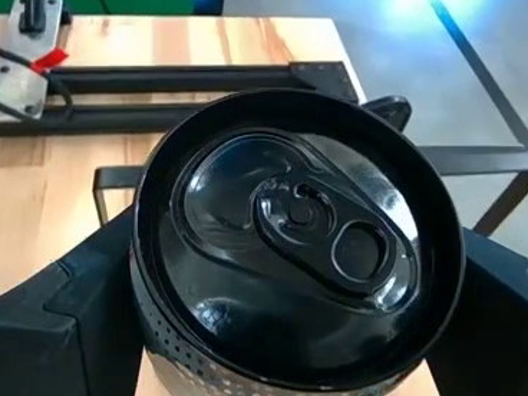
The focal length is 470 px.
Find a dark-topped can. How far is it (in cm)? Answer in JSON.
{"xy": [293, 238], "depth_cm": 7.9}
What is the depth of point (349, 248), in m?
0.080
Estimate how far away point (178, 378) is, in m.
0.086
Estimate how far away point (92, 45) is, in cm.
51.5
